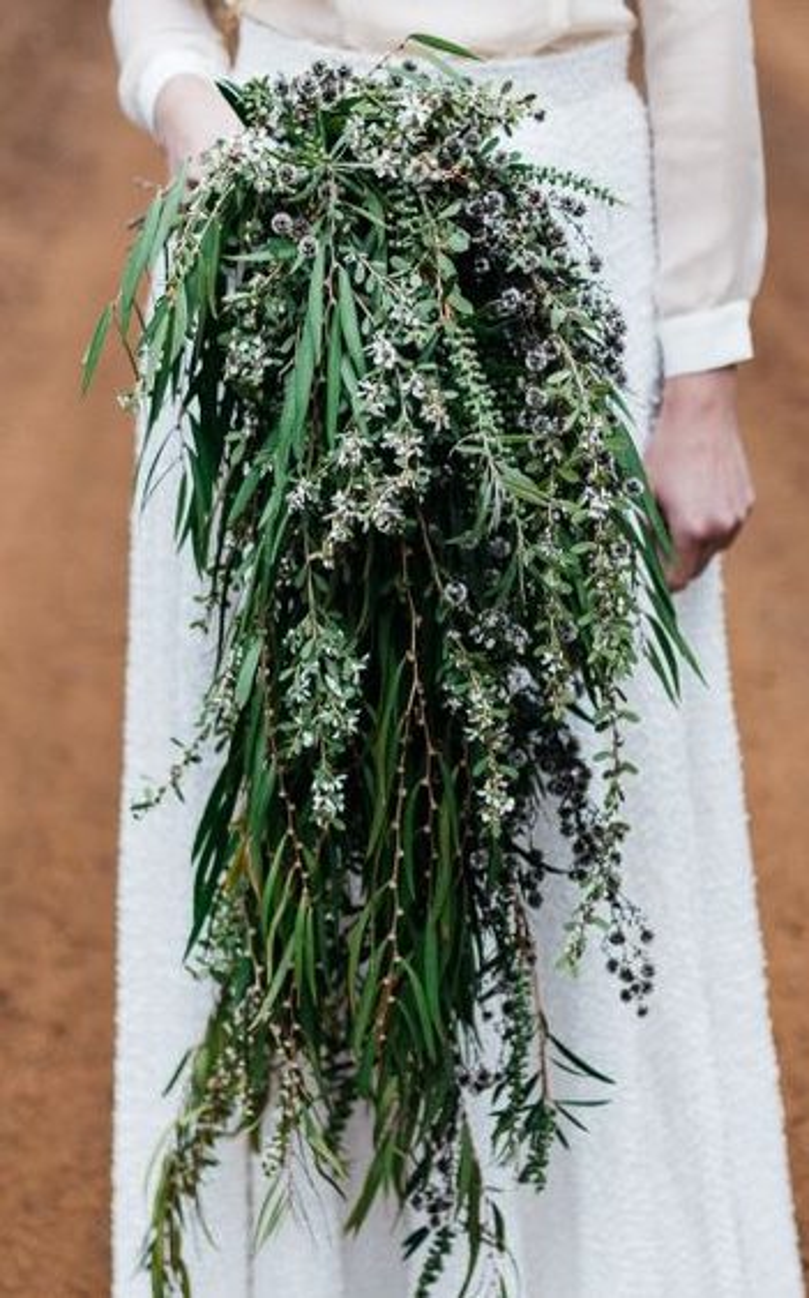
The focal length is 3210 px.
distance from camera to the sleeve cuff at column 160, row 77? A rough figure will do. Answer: Roughly 2.1 meters
